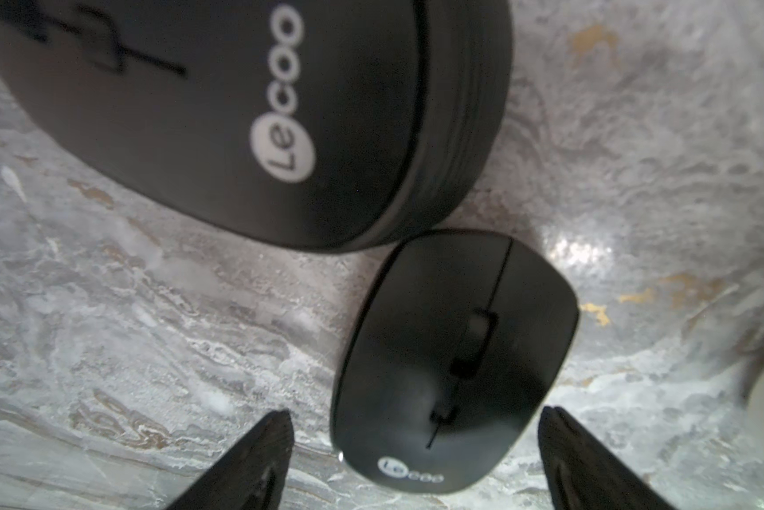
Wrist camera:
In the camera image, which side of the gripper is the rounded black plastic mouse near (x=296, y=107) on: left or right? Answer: left
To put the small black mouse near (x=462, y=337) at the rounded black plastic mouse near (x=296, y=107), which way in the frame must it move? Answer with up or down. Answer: up
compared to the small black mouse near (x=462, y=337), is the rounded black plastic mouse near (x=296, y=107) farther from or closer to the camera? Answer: closer
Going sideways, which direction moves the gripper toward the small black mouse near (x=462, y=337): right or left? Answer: right
